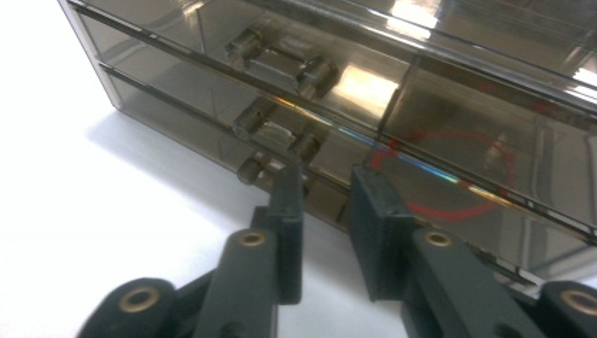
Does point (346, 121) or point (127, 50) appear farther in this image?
point (127, 50)

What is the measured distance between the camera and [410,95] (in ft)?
0.297

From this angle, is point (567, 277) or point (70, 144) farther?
point (70, 144)

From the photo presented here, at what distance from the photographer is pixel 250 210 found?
0.536 feet

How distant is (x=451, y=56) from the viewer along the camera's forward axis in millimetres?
78

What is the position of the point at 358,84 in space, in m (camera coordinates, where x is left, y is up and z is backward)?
(-0.019, 0.026, -0.096)

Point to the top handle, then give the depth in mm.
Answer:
(282,57), 97 mm

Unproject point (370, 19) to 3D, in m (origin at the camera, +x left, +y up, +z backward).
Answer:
(-0.020, 0.041, -0.084)

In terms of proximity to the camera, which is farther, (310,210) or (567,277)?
(310,210)

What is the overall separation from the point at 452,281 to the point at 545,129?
0.173 feet

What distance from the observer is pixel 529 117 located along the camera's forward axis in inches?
3.11

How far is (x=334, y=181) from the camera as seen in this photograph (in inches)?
5.29

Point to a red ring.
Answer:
[445, 175]

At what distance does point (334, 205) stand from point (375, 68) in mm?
75

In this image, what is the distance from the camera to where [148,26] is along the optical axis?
12.4 centimetres

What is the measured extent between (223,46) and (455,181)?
0.307 ft

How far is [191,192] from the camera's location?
0.167 m

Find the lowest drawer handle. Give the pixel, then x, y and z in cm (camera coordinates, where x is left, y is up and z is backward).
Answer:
[260,171], at (1.9, -0.1, -15.5)

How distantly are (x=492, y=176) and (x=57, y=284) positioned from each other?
179 mm

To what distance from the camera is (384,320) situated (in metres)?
0.139
